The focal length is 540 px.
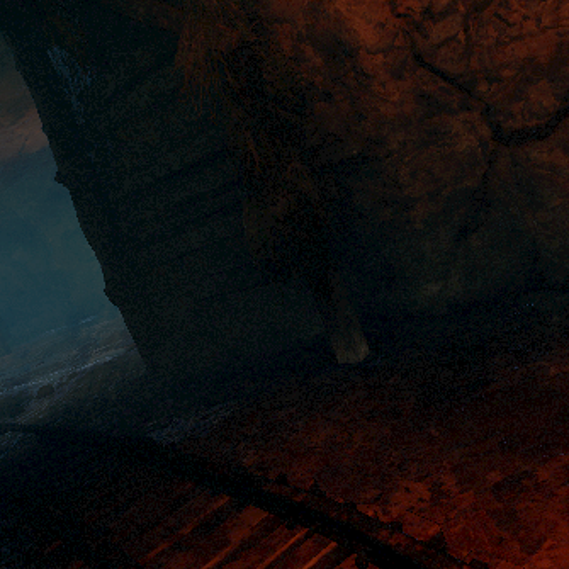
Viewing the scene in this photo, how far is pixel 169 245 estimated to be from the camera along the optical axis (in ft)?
19.6

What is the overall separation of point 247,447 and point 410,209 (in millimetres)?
2505

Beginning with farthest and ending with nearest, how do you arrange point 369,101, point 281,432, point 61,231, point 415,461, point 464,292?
1. point 61,231
2. point 464,292
3. point 369,101
4. point 281,432
5. point 415,461

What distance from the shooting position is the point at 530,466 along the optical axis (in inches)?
95.8

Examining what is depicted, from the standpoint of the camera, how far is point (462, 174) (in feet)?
14.9

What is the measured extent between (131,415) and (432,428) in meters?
3.43

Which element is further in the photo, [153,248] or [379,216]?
[153,248]

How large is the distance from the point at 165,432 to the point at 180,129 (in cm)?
303

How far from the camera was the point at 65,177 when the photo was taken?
601 cm

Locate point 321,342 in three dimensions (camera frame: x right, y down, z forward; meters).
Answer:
(0.39, 0.61, 5.70)

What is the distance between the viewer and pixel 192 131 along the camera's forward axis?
557 cm

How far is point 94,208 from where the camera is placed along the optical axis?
19.9 feet

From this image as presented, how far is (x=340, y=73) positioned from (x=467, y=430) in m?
2.99

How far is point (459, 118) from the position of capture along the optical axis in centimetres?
430

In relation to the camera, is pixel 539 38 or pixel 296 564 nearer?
pixel 296 564

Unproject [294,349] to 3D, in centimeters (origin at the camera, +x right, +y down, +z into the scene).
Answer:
(11, 70, 585)

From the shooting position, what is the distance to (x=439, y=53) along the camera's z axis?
4.12 m

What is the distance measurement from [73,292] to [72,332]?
4.66m

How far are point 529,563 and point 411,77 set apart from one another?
11.4 feet

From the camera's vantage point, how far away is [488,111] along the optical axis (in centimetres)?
417

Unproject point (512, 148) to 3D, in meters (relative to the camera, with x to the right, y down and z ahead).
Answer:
(1.76, -1.05, 4.20)

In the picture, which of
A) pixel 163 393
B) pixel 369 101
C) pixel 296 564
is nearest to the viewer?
pixel 296 564
